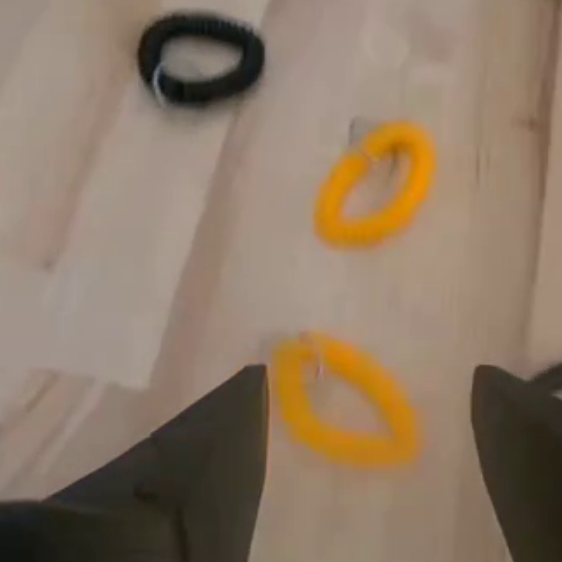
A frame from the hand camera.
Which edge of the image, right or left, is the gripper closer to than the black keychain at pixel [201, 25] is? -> right
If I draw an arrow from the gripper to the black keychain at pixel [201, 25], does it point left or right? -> left
